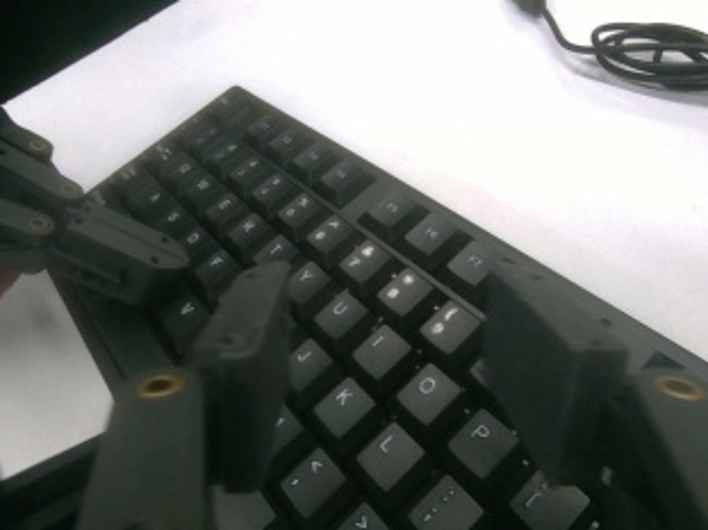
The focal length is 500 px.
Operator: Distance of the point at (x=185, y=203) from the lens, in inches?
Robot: The depth is 8.4 in.
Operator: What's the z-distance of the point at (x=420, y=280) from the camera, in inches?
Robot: The point at (x=420, y=280) sits about 6.1 in away.
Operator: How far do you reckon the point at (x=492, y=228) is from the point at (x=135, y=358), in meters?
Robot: Somewhere around 0.138 m.
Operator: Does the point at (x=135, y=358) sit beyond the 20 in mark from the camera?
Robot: Nope
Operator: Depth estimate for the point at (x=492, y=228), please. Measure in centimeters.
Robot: Close to 19.1 cm.
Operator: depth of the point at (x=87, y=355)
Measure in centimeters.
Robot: About 19.7 cm.
